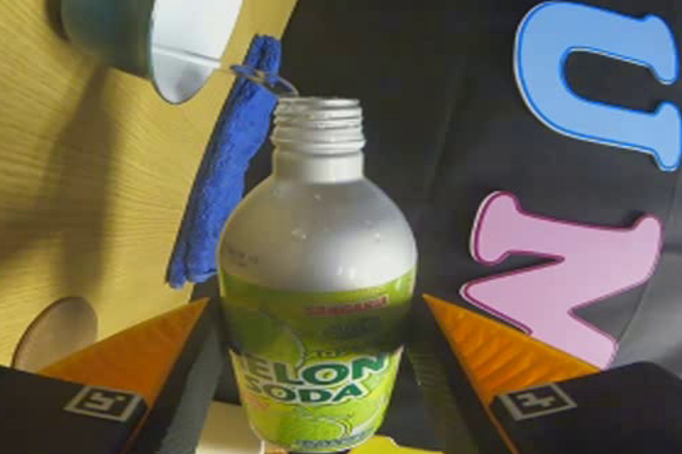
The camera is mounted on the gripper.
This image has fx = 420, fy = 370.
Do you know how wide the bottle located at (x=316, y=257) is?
I'd put it at 5.9 centimetres.
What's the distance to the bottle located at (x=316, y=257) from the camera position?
The depth is 11.0 centimetres.
